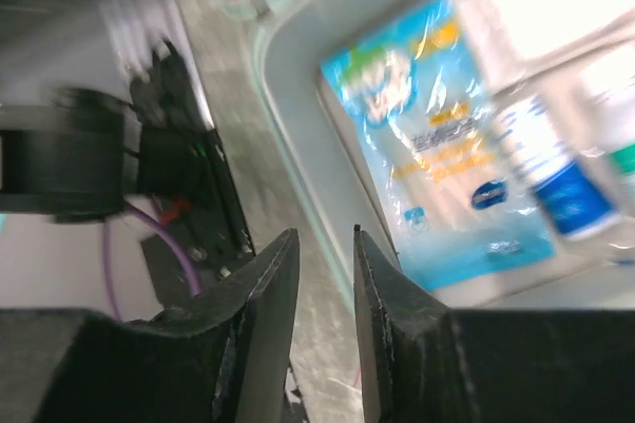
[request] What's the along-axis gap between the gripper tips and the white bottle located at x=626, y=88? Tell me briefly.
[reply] 87 millimetres along the approach axis.
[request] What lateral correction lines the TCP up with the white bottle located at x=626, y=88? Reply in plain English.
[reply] For the white bottle located at x=626, y=88: 146 millimetres to the right.
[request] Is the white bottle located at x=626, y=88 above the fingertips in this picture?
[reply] Yes.
